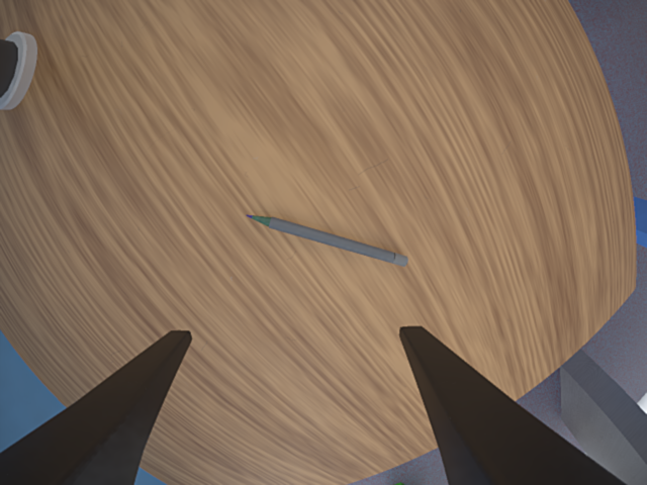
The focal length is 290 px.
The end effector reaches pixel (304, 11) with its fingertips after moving 0.1 centimetres to the right, 17.6 centimetres up and 13.5 centimetres forward.
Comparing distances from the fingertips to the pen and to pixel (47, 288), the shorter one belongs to the pen.
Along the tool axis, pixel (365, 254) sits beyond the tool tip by 12.9 centimetres.
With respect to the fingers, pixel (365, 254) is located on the right.
